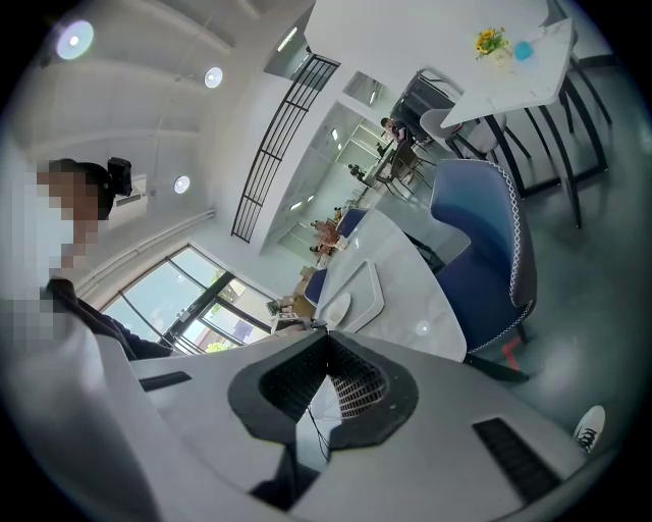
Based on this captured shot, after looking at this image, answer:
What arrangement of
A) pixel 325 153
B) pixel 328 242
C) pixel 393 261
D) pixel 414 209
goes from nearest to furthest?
pixel 393 261, pixel 328 242, pixel 414 209, pixel 325 153

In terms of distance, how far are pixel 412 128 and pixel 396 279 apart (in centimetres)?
310.1

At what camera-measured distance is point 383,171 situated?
2675 mm

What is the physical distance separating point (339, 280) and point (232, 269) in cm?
422.2

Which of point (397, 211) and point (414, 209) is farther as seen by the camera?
point (397, 211)

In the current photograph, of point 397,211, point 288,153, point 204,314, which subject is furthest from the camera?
point 288,153

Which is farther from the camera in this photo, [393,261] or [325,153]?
[325,153]

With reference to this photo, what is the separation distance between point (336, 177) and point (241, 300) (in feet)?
15.99

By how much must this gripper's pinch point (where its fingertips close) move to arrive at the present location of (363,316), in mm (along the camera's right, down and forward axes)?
(110, 119, 294)

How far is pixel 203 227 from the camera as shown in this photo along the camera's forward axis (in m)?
4.25

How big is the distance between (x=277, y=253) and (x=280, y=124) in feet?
13.15

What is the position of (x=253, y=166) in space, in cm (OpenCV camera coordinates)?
(-202.9, -244.3, 374.8)

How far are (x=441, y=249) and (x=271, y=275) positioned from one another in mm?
4468

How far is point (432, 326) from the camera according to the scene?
9.01 inches

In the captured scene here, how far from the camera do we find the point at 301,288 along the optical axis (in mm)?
4343

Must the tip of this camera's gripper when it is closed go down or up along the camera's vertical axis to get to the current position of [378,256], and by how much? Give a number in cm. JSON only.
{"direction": "up", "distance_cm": 4.4}

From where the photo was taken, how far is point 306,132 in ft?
10.53

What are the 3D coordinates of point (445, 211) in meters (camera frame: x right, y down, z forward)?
(0.426, -0.151, 0.458)

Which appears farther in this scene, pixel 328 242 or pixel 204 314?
pixel 204 314

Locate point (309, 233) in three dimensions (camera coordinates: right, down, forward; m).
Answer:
(-0.657, -0.796, 6.042)

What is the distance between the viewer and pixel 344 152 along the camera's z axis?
4612mm

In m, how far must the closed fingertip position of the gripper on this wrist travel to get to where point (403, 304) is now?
0.30

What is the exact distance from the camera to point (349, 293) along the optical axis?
0.61 metres

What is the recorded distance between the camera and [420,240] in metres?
1.53

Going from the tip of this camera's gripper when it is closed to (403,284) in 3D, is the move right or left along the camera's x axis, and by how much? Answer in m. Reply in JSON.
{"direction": "right", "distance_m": 0.208}

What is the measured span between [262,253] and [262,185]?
223.2 centimetres

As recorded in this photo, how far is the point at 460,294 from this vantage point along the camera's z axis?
45.5cm
